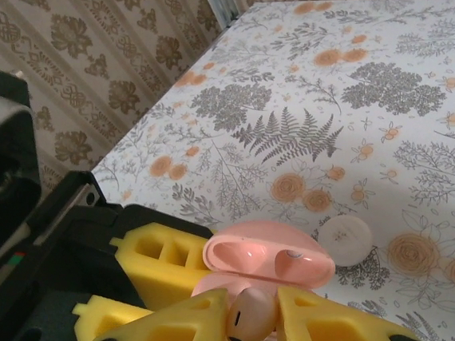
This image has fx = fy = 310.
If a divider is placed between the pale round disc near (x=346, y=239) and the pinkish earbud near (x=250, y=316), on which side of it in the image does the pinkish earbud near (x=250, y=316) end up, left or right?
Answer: left
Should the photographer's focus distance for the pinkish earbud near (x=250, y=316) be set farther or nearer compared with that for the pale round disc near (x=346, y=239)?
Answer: nearer
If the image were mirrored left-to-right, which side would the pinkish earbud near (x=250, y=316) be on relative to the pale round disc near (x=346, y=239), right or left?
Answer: right
